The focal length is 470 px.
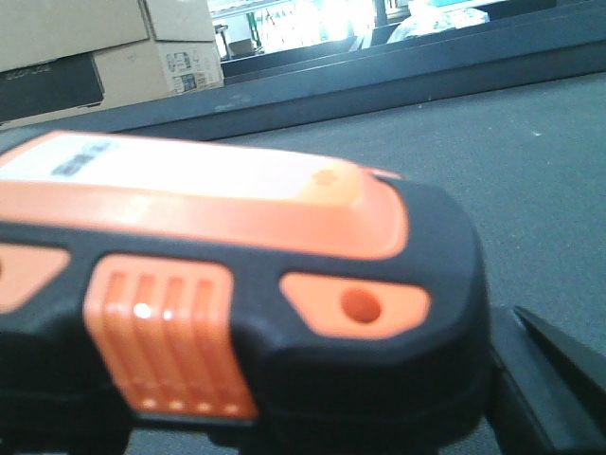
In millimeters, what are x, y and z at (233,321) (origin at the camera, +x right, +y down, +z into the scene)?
(-9, 14, 60)

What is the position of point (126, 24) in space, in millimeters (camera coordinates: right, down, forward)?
(-261, -280, 706)

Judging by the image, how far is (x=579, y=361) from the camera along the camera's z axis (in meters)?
0.07

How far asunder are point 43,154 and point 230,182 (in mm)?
36

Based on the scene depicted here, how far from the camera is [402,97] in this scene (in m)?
0.66

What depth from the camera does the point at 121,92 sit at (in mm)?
738

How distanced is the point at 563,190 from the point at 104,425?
0.39 metres

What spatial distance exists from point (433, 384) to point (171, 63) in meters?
0.87

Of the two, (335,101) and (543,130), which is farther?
(335,101)

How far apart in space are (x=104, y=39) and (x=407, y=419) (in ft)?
2.51

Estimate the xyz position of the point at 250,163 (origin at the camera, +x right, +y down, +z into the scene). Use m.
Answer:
(-0.009, -0.009, 0.085)

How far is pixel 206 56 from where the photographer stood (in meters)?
1.00

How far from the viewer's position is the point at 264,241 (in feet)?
0.22

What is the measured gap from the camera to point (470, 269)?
6.5 cm

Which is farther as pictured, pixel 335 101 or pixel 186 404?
pixel 335 101

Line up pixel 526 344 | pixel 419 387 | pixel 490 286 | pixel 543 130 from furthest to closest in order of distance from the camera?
pixel 543 130
pixel 490 286
pixel 526 344
pixel 419 387

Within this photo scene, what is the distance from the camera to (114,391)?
6.7cm

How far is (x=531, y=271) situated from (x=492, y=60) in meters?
0.41

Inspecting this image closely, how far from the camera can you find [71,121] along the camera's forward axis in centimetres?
74.0

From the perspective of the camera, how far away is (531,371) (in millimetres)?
79

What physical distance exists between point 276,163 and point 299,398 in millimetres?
41

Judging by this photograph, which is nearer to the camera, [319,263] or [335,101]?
[319,263]

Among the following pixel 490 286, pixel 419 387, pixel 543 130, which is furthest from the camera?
pixel 543 130
